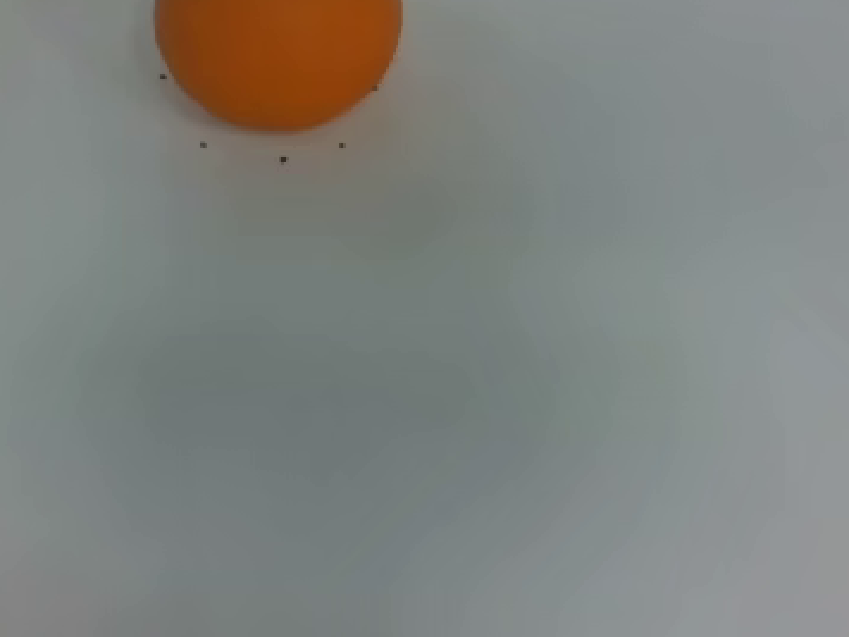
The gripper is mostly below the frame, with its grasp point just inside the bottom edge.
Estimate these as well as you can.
Sighting down the gripper, is the orange near (277, 1) within 4cm of that line? Answer yes or no. Answer: Yes.
